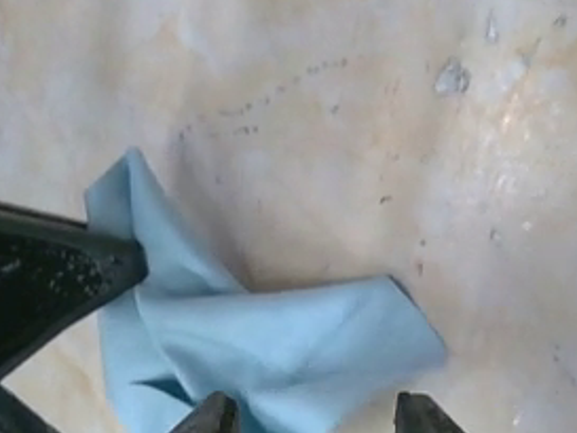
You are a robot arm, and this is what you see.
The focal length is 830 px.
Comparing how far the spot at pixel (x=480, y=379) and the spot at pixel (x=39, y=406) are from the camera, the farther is the spot at pixel (x=39, y=406).
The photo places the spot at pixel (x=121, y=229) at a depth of 9 inches.
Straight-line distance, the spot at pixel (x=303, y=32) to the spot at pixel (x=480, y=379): 4 inches.
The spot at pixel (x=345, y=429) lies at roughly 9 inches from the camera.
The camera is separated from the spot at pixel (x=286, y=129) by 9 inches.
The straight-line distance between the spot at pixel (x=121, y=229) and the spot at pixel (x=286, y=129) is 2 inches.
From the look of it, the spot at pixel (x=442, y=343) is 8 inches from the camera.
